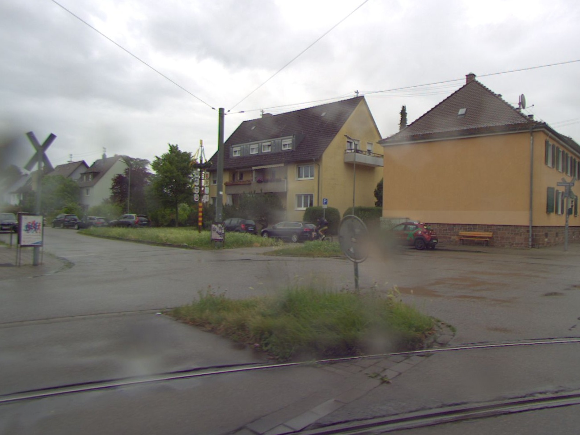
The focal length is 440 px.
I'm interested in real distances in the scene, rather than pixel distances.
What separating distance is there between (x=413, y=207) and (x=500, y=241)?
596 cm

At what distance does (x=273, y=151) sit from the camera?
44743 mm

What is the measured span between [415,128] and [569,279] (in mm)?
21107

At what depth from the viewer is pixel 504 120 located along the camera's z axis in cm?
2579

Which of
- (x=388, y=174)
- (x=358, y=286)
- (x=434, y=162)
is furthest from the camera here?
(x=388, y=174)

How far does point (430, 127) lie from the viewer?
29.1 meters

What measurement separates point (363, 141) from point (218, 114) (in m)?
26.0

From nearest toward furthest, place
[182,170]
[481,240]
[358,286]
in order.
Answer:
1. [358,286]
2. [481,240]
3. [182,170]

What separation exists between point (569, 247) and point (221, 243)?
1917 cm

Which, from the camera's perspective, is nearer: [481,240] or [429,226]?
[481,240]

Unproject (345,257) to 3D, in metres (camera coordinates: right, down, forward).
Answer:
(0.82, 0.57, 6.43)

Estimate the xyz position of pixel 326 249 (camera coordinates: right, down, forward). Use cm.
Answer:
(150, 125, 1779)

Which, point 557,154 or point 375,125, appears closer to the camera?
point 557,154

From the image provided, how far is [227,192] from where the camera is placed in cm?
5003

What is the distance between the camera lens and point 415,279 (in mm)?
9959

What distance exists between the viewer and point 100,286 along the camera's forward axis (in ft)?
29.5

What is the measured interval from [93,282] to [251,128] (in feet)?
147

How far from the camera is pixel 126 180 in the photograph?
51.1 meters

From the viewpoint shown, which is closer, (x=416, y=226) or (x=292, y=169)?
(x=416, y=226)

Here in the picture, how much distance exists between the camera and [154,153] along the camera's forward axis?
164 feet

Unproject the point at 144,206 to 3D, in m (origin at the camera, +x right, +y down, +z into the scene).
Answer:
(-16.99, -1.20, 52.36)

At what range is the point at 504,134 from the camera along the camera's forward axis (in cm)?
2566

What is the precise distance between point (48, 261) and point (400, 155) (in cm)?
2273
